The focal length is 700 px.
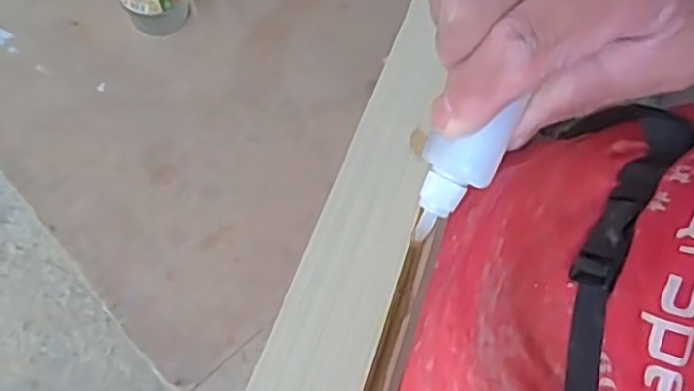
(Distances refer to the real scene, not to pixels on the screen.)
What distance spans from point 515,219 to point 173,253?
0.320 meters

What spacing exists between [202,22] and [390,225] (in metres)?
0.465

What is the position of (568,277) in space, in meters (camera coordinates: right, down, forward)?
(0.119, 0.044, 0.387)

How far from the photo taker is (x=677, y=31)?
0.782 ft

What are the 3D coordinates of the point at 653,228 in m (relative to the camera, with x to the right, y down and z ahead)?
(0.143, 0.015, 0.337)

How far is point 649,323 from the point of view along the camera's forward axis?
0.310 metres

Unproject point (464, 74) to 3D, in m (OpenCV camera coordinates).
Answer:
(0.040, -0.042, 0.239)

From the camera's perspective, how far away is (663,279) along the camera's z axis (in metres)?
0.316

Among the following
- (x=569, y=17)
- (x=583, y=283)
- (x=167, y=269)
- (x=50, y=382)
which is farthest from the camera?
(x=50, y=382)

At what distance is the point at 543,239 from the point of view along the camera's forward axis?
1.359ft

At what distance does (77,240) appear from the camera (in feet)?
2.090

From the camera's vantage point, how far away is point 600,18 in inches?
8.56

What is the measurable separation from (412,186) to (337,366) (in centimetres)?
8.9

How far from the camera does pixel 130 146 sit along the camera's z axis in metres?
0.675

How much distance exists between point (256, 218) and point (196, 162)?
3.18 inches

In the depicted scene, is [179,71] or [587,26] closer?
[587,26]

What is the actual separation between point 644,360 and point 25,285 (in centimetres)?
139.3

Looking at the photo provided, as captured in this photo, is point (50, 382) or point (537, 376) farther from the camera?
point (50, 382)

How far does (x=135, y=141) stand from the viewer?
2.223 feet

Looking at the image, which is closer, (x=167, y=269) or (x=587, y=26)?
(x=587, y=26)

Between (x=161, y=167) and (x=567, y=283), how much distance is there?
1.367ft

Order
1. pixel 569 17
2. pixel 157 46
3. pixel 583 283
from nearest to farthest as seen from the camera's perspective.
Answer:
pixel 569 17 < pixel 583 283 < pixel 157 46

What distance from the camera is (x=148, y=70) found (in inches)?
27.47
